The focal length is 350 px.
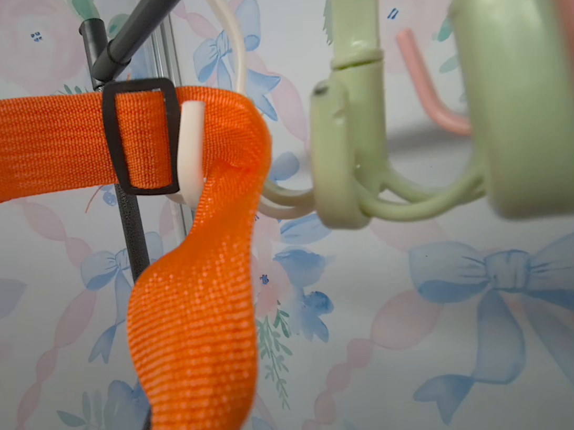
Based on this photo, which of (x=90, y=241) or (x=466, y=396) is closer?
(x=466, y=396)

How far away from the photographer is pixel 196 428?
6.3 centimetres

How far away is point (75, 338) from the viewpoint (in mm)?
450

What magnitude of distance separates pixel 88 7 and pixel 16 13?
110mm

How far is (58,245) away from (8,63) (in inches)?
9.61

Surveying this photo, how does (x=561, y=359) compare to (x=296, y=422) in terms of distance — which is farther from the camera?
(x=296, y=422)

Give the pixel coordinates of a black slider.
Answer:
[140, 137]

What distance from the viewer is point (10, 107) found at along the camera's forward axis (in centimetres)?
11.5

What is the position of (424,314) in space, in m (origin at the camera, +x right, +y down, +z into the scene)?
(0.118, 0.086, 0.378)

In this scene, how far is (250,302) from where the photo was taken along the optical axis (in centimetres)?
7.1

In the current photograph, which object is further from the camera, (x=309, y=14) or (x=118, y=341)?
(x=118, y=341)

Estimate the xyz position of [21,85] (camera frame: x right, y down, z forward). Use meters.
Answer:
(-0.356, -0.167, 0.401)

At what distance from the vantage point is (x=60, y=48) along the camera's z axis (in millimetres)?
442

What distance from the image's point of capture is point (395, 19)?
1.154ft

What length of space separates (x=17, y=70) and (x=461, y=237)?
0.539m

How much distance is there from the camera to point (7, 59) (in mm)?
387

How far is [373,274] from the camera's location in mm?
405

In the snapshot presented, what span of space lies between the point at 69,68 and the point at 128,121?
0.446 m
